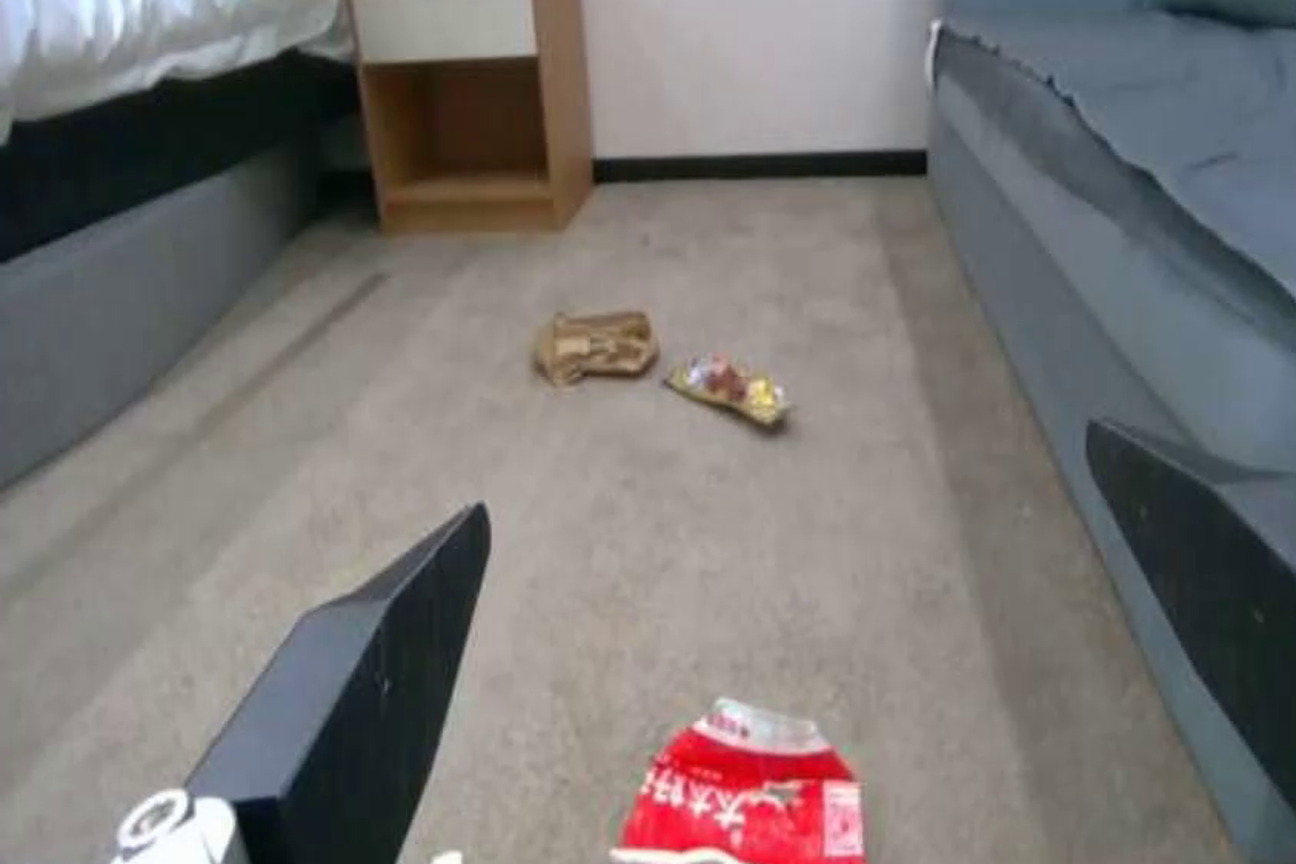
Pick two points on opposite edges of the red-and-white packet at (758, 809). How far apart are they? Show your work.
Actual size: about 15.3 cm
Edge pixels: (644, 778), (865, 838)
Apparent size = sqrt((865 - 644)^2 + (838 - 778)^2) = 229 px
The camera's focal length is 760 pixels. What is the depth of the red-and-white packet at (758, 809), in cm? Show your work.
Depth = focal length * actual size / apparent size = 760 * 15.3 / 229 = 50.8 cm
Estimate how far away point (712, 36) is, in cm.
175.5
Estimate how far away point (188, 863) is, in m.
0.063
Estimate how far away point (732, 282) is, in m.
1.321
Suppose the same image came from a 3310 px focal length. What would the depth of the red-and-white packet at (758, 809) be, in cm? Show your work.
Depth = focal length * actual size / apparent size = 3310 * 15.3 / 229 = 221.1 cm
